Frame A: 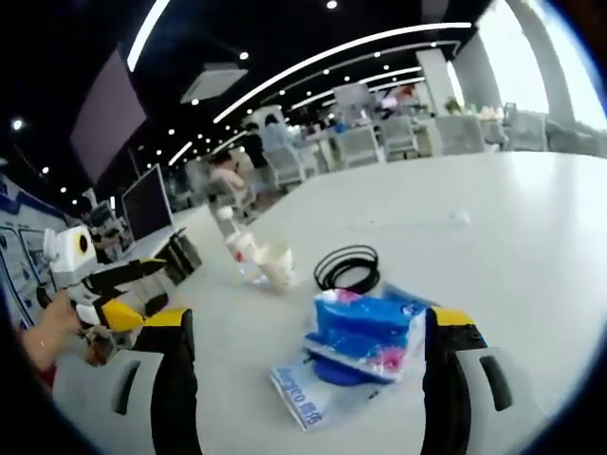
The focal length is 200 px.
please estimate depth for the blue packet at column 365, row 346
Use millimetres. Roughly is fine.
187
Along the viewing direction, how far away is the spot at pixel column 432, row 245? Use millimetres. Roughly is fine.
323
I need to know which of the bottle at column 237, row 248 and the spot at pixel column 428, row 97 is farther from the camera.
spot at pixel column 428, row 97
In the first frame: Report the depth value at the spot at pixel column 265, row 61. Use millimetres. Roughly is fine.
2807
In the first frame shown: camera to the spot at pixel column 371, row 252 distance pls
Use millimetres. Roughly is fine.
385
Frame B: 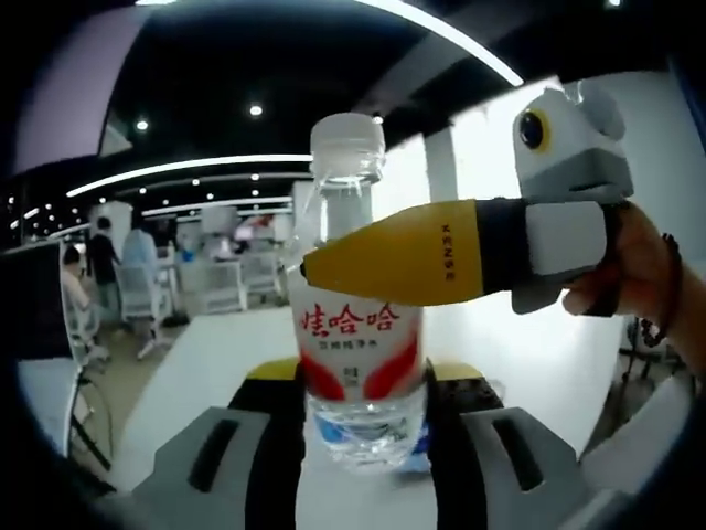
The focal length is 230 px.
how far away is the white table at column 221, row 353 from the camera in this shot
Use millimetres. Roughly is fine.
592
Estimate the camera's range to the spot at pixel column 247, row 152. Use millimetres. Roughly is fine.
3557
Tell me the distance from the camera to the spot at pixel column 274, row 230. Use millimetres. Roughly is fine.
5355
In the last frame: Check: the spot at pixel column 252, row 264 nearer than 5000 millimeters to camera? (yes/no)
Yes
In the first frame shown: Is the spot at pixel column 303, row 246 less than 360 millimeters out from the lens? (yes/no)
No
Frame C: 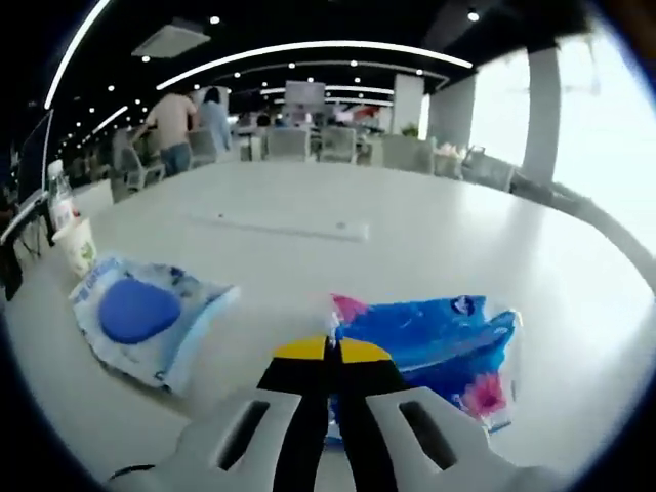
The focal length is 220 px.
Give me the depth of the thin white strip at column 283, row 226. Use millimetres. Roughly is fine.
305
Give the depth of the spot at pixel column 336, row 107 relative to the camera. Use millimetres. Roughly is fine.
5104
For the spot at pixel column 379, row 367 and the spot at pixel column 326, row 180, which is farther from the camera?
spot at pixel column 326, row 180
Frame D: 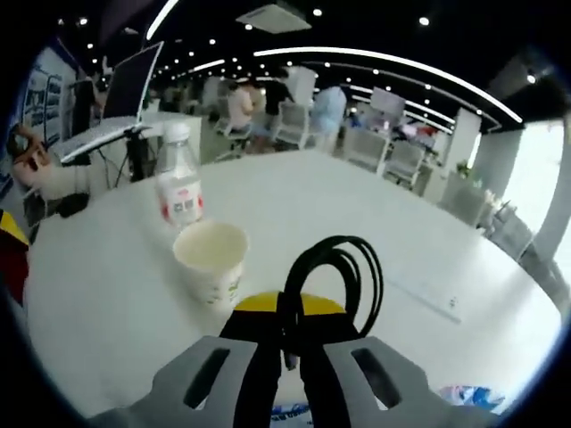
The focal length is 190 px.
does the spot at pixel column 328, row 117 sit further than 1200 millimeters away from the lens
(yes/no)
Yes
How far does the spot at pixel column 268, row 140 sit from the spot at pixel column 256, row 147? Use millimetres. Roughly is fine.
216
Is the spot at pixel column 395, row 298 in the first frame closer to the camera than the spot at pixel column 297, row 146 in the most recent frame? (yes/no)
Yes
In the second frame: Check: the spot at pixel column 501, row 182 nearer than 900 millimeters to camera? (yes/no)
No
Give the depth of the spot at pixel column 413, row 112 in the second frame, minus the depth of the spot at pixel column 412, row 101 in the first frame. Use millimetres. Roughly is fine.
-1303
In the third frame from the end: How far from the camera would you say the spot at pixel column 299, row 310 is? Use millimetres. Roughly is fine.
81
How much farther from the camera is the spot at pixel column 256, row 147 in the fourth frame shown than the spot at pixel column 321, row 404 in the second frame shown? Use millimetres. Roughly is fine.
2557
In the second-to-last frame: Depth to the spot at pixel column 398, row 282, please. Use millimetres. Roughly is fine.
207
